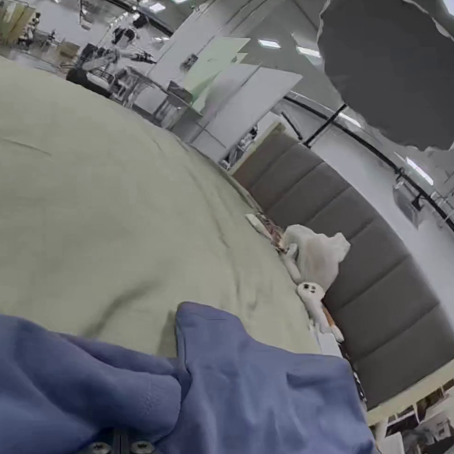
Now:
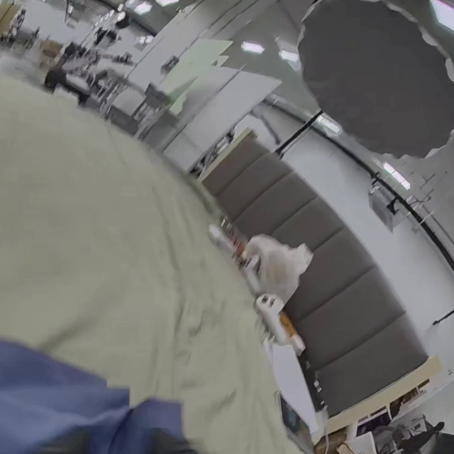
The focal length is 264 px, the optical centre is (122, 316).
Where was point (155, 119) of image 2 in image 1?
[177, 116]
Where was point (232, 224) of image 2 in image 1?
[265, 216]
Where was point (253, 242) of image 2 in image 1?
[290, 231]
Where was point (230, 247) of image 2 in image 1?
[267, 236]
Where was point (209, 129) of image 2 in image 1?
[232, 126]
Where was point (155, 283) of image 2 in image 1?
[211, 255]
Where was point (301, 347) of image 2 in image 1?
[340, 337]
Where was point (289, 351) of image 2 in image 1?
[332, 339]
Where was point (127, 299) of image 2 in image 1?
[189, 266]
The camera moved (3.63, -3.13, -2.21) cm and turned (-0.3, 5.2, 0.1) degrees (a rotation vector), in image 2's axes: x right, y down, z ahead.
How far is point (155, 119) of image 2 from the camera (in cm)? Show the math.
In image 1: (177, 116)
Lens distortion: too large to triangulate
Depth by eye ≈ 328.6 cm
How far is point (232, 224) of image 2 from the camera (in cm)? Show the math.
In image 1: (265, 216)
Lens distortion: too large to triangulate
Depth by eye ≈ 92.3 cm
